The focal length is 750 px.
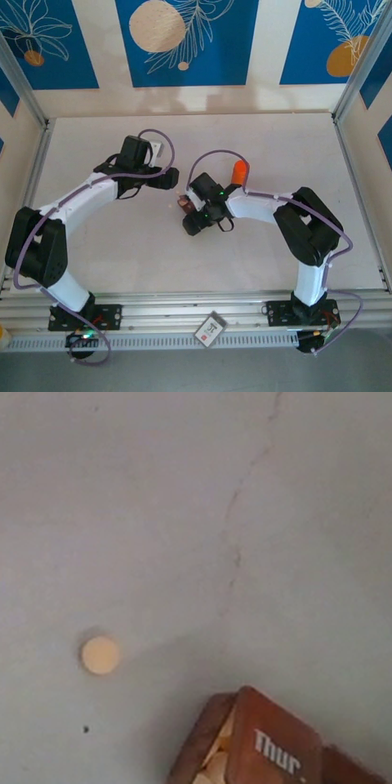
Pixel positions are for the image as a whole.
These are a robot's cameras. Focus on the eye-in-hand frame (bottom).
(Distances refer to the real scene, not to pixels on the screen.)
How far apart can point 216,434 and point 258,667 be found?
78mm

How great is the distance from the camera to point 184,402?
254 millimetres

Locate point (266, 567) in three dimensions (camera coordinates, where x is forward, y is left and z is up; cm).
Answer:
(25.5, -2.2, 0.7)

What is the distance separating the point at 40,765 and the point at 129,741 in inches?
1.10

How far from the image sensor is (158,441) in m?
0.248

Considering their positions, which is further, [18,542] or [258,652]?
[258,652]

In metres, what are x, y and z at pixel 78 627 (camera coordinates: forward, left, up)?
(0.229, 0.036, -0.012)

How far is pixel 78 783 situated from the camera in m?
0.222

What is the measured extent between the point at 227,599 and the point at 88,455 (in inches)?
2.55

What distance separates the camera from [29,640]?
0.730ft

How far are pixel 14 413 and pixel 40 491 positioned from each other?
0.027 m

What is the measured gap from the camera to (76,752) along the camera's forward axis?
8.79 inches

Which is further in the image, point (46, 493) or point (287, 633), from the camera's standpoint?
point (287, 633)

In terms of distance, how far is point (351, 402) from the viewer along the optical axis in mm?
278

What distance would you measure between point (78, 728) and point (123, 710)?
1.5 centimetres

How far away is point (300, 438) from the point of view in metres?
0.268

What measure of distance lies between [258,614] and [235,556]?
0.020 metres

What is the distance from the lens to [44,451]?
23.3 cm

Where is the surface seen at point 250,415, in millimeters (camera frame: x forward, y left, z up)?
(262, -19, 60)

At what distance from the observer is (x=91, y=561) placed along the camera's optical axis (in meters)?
0.233

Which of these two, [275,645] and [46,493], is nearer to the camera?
[46,493]
